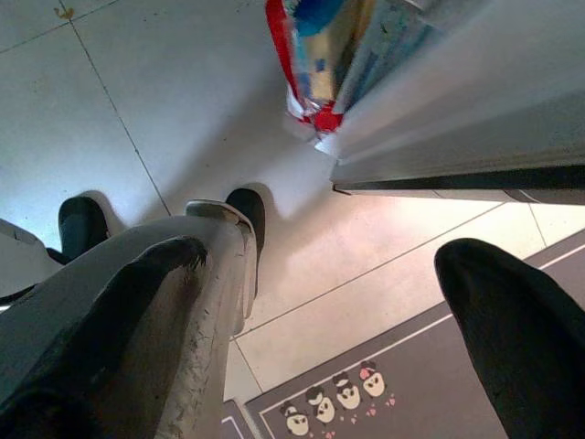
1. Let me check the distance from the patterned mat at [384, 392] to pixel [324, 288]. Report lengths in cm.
About 22.8 centimetres.
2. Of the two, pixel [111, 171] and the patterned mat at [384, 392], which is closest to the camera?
Pixel [111, 171].
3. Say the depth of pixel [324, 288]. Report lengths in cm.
About 65.5 centimetres.
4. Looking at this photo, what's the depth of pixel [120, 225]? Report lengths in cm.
About 59.7 centimetres.
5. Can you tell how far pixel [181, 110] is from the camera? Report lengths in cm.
About 57.8 centimetres.
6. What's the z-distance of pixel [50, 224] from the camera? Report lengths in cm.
About 58.4 centimetres.
